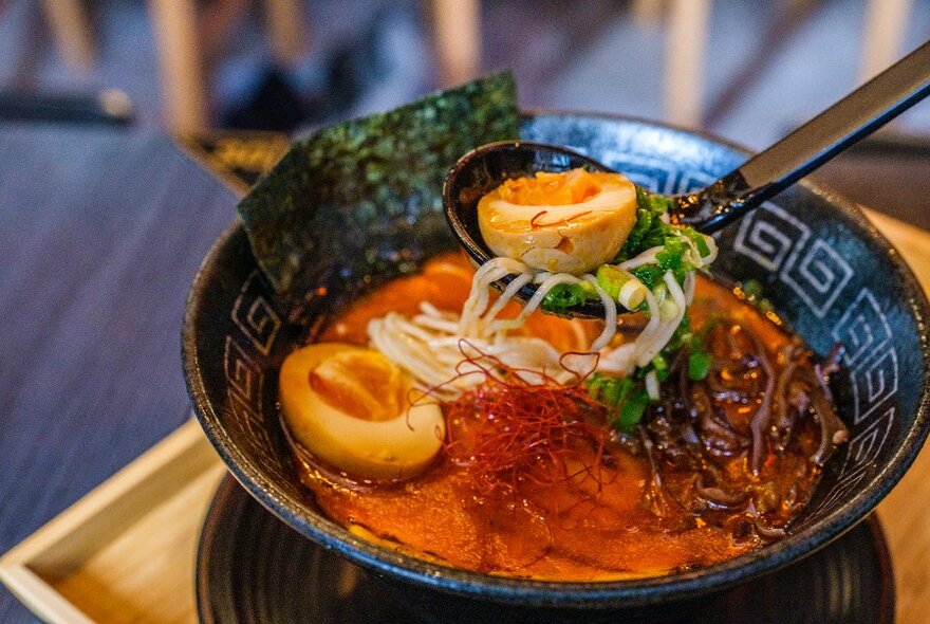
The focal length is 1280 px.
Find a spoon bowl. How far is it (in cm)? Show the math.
Location: (491, 177)
Opposite edges: (491, 143), (529, 295)
Apparent size = sqrt((529 - 491)^2 + (295 - 143)^2) = 157 px
Actual size ≈ 4.3 cm
Depth = focal length * actual size / apparent size = 1280 * 4.3 / 157 = 35.1 cm
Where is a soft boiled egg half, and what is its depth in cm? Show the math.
Location: (358, 413)
Opposite edges: (282, 366), (432, 457)
Apparent size = sqrt((432 - 282)^2 + (457 - 366)^2) = 175 px
Actual size ≈ 4.6 cm
Depth = focal length * actual size / apparent size = 1280 * 4.6 / 175 = 33.6 cm
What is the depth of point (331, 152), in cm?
38.8
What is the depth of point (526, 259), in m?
0.315
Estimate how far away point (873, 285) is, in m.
0.345
